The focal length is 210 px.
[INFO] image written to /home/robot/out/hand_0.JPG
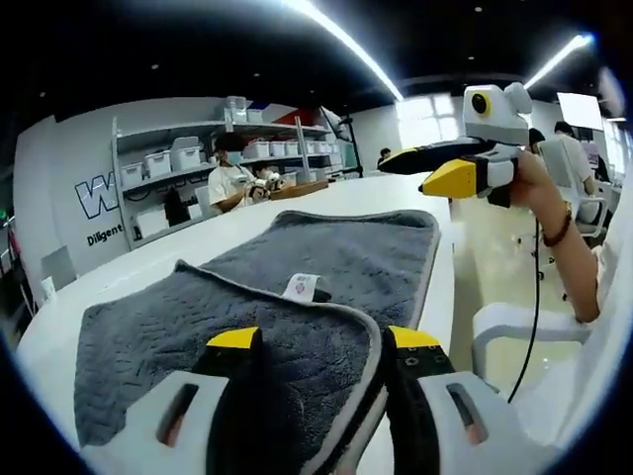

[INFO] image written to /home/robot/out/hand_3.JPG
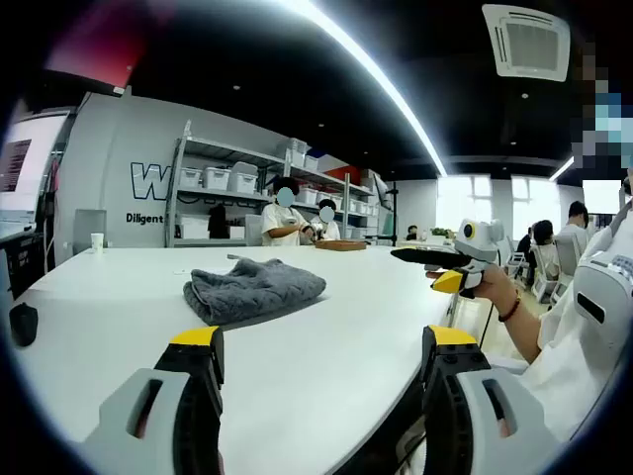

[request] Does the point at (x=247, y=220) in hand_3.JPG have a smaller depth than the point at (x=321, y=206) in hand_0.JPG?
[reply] No.
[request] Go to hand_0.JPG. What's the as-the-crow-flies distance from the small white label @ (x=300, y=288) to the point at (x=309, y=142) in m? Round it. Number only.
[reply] 4.0
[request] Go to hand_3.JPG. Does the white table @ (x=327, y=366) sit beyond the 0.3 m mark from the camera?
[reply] No.
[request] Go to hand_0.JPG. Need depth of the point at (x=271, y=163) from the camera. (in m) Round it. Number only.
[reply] 3.2
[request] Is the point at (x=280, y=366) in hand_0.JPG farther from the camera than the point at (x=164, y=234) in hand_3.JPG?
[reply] No.
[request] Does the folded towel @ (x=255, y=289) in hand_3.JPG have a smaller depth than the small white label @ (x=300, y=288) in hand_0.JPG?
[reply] No.
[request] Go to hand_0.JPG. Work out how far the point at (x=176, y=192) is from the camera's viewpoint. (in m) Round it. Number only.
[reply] 2.0
